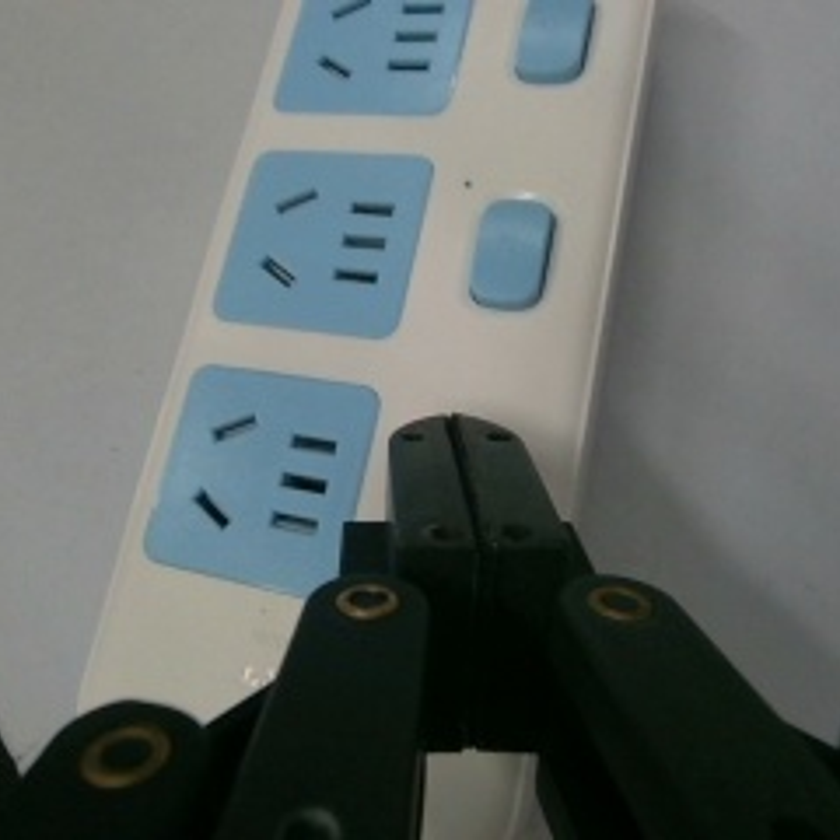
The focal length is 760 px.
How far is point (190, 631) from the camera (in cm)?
11.8
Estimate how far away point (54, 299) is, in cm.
18.3
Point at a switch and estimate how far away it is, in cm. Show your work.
Pixel: (516, 225)
Edge pixels: (479, 249), (548, 260)
Span in the image = sqrt((548 - 479)^2 + (260 - 249)^2) = 70 px
Actual span: about 1.1 cm
Depth = focal length * actual span / span in the image = 760 * 1.1 / 70 = 11.9 cm
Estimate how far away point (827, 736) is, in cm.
11.8
